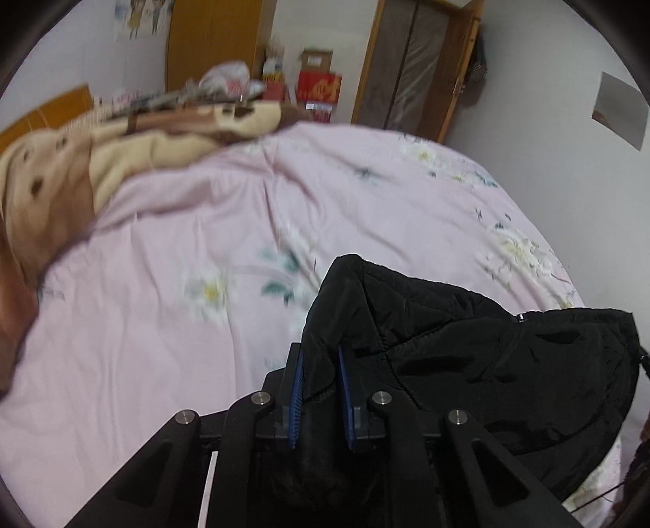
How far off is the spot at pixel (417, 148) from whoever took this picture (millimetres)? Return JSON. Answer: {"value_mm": 866}
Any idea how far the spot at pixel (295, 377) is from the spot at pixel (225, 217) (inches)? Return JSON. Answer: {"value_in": 16.3}
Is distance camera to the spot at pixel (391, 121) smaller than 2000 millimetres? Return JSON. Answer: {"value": false}
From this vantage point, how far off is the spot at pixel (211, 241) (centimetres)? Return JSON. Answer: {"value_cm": 39.2}
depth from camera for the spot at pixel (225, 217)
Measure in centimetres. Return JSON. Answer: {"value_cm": 43.2}
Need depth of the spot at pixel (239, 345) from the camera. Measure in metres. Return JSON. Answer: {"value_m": 0.277}
